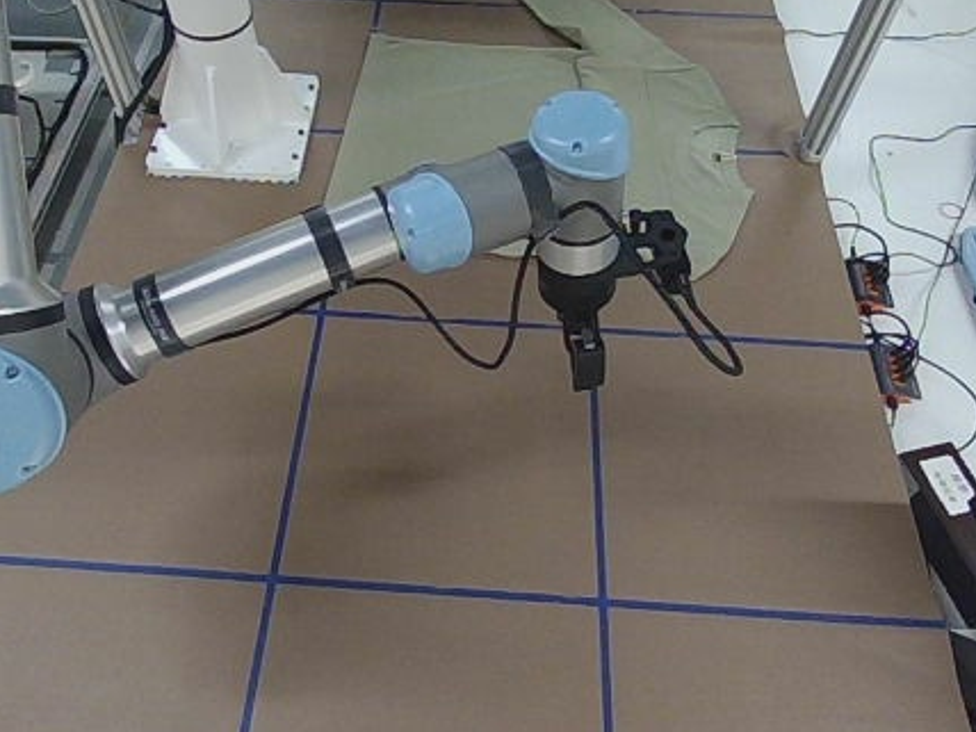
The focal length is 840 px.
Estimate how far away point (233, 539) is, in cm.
105.4
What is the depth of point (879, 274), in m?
1.369
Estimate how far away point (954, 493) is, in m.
1.122
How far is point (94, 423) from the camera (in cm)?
114.8
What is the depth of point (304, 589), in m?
1.015
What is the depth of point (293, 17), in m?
1.689
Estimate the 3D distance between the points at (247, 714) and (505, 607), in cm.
31.5
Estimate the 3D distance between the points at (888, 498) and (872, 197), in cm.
68.9
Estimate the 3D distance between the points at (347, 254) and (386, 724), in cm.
53.1
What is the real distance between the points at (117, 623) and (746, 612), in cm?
74.4
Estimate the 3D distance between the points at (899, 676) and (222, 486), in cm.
83.6
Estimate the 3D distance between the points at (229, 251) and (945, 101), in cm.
159.4
